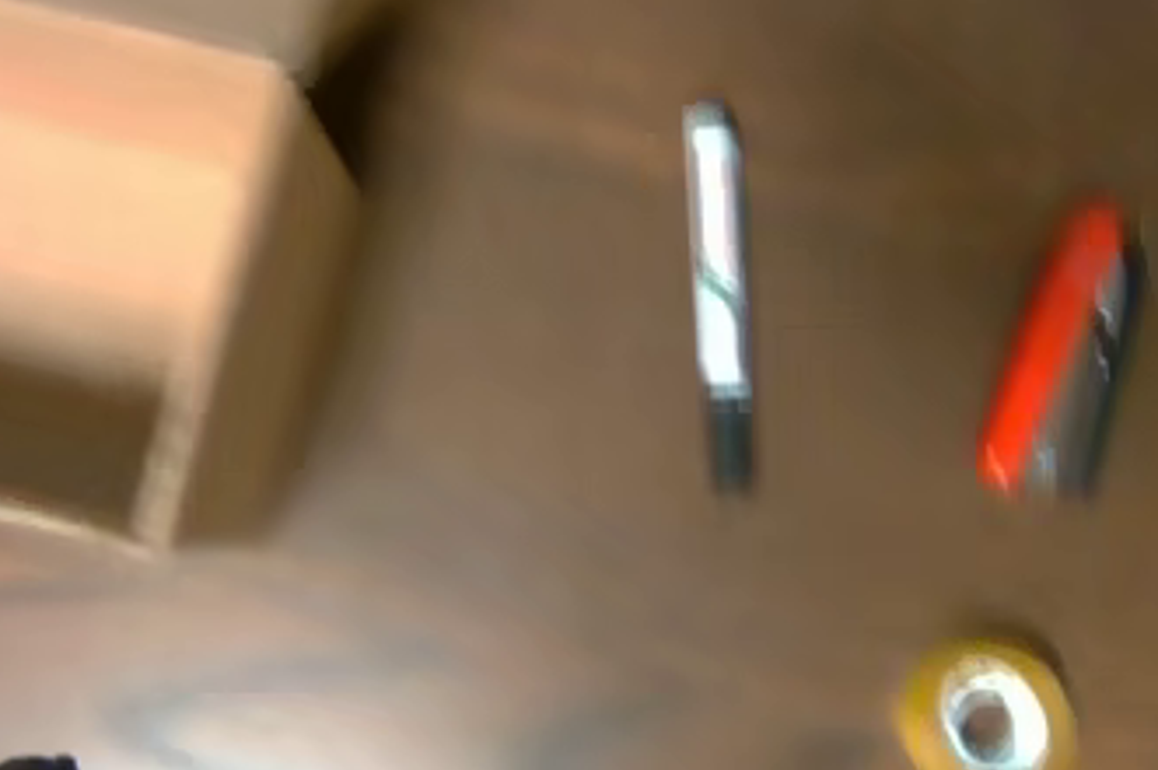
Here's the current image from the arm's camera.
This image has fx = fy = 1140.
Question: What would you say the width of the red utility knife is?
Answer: 39 millimeters.

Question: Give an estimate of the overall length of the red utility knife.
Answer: 108 millimeters.

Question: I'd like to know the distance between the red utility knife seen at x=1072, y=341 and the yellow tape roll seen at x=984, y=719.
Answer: 137 millimeters.

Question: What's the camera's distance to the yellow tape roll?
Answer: 397 millimeters.

